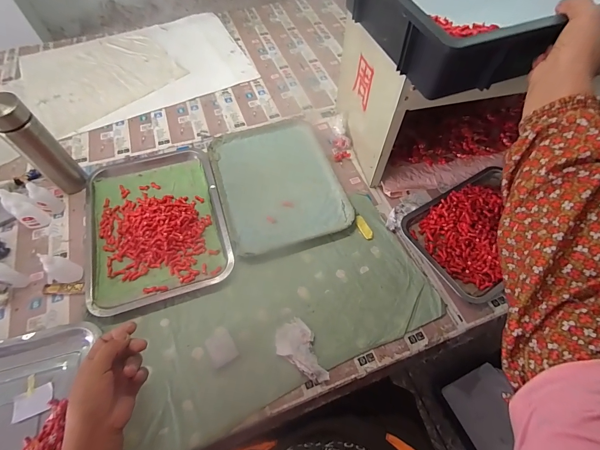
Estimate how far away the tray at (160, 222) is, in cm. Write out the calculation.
Opposite edges: (158, 155), (158, 302)
Real size ≈ 30.3 cm
Apparent size = 302 - 155 = 147 px
Focal length ≈ 310 px
Distance = focal length * real size / apparent size = 310 * 30.3 / 147 = 63.9 cm
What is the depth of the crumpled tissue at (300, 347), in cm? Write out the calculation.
Opposite edges: (293, 318), (318, 384)
Real size ≈ 11.7 cm
Apparent size = sqrt((318 - 293)^2 + (384 - 318)^2) = 71 px
Distance = focal length * real size / apparent size = 310 * 11.7 / 71 = 51.1 cm
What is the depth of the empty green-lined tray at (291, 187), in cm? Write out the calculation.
Opposite edges: (221, 203), (333, 170)
Real size ≈ 26.8 cm
Apparent size = sqrt((333 - 221)^2 + (203 - 170)^2) = 117 px
Distance = focal length * real size / apparent size = 310 * 26.8 / 117 = 71.0 cm
